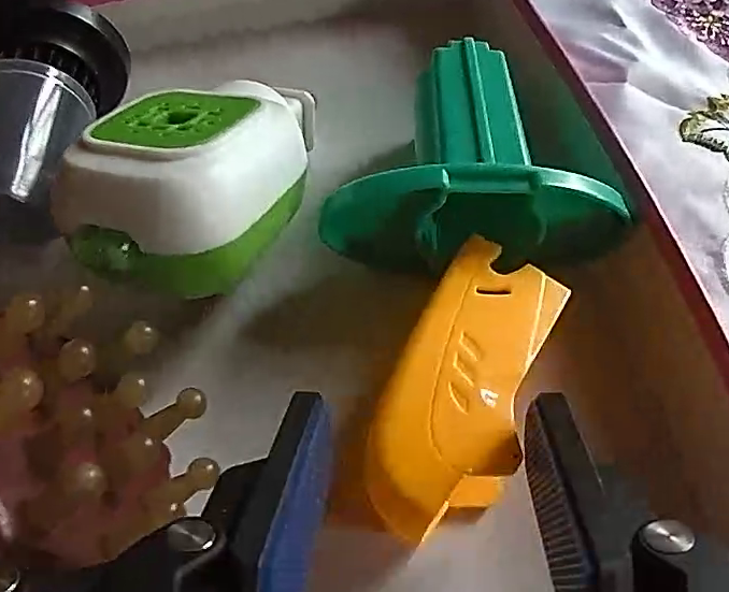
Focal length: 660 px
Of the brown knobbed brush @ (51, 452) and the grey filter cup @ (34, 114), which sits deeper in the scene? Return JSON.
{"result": "grey filter cup"}

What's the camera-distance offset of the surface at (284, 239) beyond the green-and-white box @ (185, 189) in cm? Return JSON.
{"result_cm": 5.2}

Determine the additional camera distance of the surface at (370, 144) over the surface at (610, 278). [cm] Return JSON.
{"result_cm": 3.1}

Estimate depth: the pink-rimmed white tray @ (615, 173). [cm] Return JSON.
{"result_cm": 16.0}

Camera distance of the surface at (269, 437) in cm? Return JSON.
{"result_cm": 15.3}

